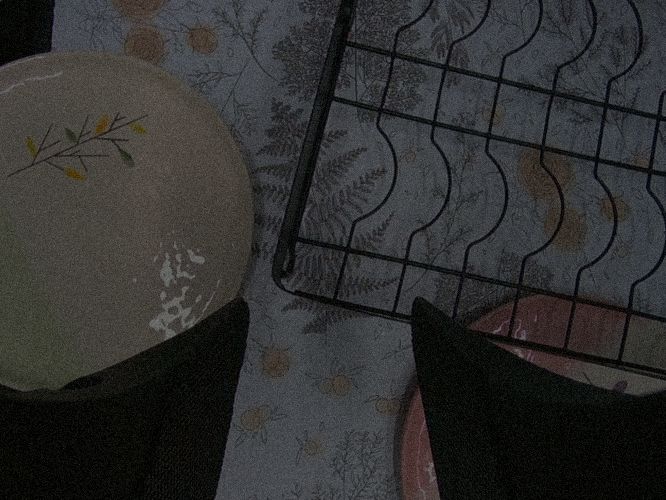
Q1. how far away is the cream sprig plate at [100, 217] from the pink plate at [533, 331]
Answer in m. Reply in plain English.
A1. distance from the pink plate at [533, 331] to the cream sprig plate at [100, 217] is roughly 0.281 m

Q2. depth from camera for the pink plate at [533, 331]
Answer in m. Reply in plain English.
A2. The pink plate at [533, 331] lies at roughly 0.260 m from the camera.

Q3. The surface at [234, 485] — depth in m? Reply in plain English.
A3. The range from the camera to the surface at [234, 485] is 0.255 m.

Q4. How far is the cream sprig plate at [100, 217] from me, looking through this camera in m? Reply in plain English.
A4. In camera coordinates, the cream sprig plate at [100, 217] has a depth of 0.259 m.

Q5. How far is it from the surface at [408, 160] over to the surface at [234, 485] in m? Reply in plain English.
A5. The actual distance between the surface at [408, 160] and the surface at [234, 485] is close to 0.236 m.

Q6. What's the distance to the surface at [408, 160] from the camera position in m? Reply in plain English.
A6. The image puts the surface at [408, 160] at a depth of 0.281 m.

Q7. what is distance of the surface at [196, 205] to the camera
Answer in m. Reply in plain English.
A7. From the viewpoint of this photo, the surface at [196, 205] is 0.263 m away.

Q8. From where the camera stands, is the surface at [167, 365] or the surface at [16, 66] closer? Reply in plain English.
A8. In this photo, of the surface at [167, 365] and the surface at [16, 66], the one closer to the camera is the surface at [167, 365].

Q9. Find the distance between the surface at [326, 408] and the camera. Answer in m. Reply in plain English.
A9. From the viewpoint of this photo, the surface at [326, 408] is 0.263 m away.

